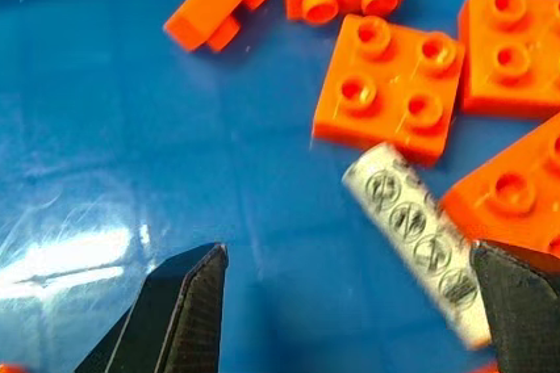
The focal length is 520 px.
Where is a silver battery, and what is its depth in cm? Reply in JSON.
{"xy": [418, 239], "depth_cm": 11.6}
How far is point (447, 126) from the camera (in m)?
0.127
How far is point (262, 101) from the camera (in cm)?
13.3
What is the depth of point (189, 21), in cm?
12.9
